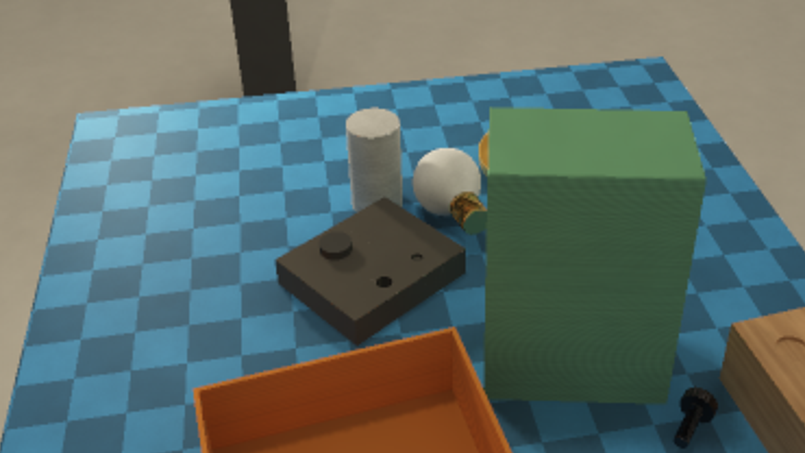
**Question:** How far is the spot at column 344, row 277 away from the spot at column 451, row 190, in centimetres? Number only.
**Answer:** 11.8

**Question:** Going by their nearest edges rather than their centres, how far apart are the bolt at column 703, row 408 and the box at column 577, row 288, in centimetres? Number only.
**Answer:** 0.9

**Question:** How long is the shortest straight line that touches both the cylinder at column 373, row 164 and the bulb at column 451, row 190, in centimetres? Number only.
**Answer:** 1.0

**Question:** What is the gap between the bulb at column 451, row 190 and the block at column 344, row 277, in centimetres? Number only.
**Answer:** 1.4

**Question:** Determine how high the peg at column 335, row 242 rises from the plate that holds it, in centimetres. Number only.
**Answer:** 0.7

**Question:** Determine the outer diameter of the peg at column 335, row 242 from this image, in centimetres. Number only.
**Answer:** 2.5

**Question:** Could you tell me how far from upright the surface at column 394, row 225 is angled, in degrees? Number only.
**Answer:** 90

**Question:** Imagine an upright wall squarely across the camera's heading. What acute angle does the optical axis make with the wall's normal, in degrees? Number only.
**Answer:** 39

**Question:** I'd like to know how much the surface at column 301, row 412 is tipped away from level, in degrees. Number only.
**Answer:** 90

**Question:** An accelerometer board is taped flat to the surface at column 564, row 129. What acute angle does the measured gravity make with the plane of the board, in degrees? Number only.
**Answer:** 90

